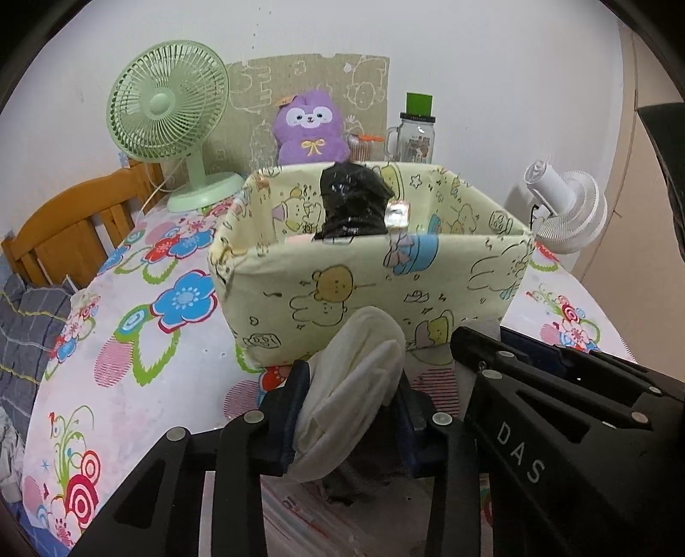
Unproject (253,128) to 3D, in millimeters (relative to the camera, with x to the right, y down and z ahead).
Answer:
(-207, -384, 476)

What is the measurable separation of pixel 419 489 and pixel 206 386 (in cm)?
15.9

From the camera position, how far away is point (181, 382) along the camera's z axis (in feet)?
0.549

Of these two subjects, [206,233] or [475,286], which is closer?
[475,286]

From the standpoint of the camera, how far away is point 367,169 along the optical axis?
0.574 feet

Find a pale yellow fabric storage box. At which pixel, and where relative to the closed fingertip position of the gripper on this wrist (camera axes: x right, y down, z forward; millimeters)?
(368, 291), offset (12, -39, 4)

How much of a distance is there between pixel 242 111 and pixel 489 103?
62.7 centimetres

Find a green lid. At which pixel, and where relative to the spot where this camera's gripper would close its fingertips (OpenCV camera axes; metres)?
(419, 105), offset (0.142, -0.403, 0.255)

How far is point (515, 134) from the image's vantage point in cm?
54.7

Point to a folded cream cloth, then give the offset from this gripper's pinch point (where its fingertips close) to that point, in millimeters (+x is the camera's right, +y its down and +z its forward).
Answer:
(355, 386), offset (4, -7, -48)

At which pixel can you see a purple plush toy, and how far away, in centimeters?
[311,129], 41.3 centimeters

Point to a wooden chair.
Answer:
(73, 227)

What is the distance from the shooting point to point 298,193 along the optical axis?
235mm

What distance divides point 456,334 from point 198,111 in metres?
0.434

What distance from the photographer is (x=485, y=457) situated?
0.057m

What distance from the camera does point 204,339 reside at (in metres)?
0.198

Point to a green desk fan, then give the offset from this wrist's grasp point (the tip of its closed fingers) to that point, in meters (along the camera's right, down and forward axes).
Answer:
(171, 112), offset (-0.254, -0.310, 0.118)

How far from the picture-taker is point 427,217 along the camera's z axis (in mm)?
270

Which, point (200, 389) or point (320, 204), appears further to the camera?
point (320, 204)

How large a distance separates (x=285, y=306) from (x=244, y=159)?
0.549 m

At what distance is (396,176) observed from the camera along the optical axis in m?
0.238

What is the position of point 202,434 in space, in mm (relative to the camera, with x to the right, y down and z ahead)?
(-48, 45, 70)

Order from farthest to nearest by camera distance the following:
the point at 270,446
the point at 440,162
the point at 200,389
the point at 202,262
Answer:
1. the point at 440,162
2. the point at 202,262
3. the point at 200,389
4. the point at 270,446
